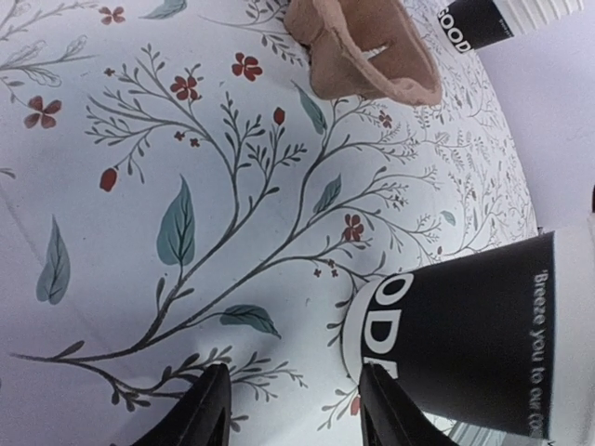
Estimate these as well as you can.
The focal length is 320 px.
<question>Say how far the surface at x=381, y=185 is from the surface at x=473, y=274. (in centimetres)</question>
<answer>It comes to 9.9 centimetres.</answer>
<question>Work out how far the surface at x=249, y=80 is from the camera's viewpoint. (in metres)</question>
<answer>The depth is 0.138 metres.</answer>
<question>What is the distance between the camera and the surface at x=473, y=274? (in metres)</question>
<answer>Roughly 0.090 metres from the viewpoint.</answer>
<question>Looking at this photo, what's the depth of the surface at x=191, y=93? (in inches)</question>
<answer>It's 4.7 inches away.</answer>
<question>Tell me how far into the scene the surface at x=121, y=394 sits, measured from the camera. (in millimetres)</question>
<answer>81 millimetres from the camera.</answer>
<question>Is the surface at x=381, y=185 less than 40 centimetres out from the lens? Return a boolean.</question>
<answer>True</answer>
